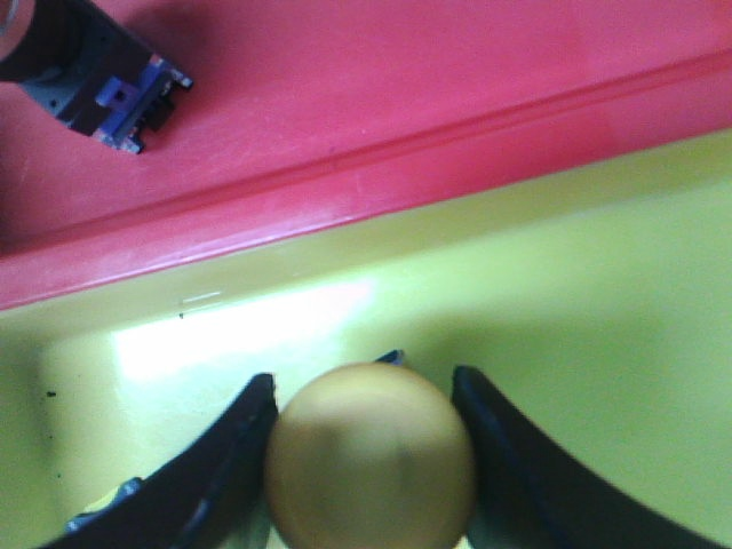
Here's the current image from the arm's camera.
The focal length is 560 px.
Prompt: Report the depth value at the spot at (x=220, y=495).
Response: around 7.2 cm

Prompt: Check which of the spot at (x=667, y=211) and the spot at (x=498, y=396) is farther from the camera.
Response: the spot at (x=667, y=211)

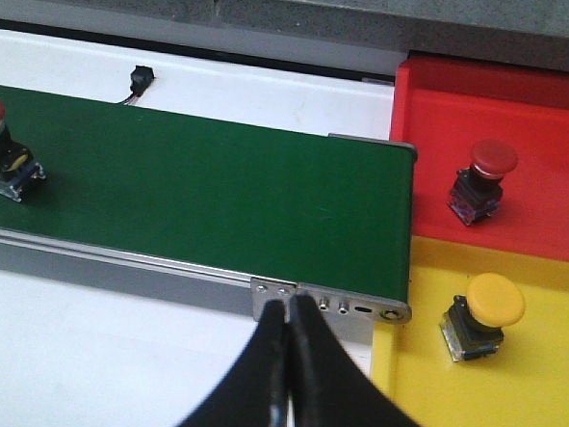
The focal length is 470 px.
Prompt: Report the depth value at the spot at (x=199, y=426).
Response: around 6.6 cm

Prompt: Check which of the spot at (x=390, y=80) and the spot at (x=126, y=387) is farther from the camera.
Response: the spot at (x=390, y=80)

